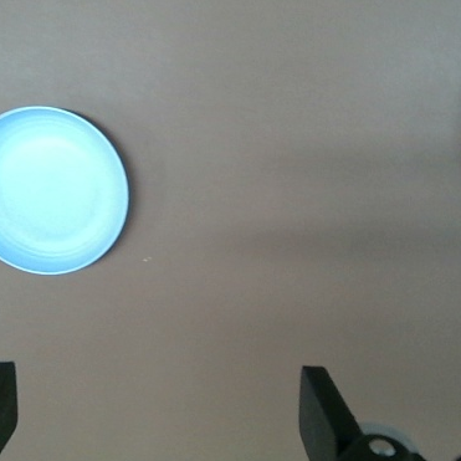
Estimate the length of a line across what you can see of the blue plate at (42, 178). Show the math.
Physical size ≈ 19.7 cm
Opposite edges: (44, 107), (44, 273)
Size in the image = 273 - 107 = 166 px
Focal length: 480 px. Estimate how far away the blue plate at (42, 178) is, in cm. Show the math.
Depth = focal length * physical size / size in the image = 480 * 19.7 / 166 = 57.0 cm
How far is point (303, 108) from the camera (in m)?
0.55
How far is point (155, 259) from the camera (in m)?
0.60
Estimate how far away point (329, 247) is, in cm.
58.4
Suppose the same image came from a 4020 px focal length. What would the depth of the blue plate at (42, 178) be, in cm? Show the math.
Depth = focal length * physical size / size in the image = 4020 * 19.7 / 166 = 477.1 cm
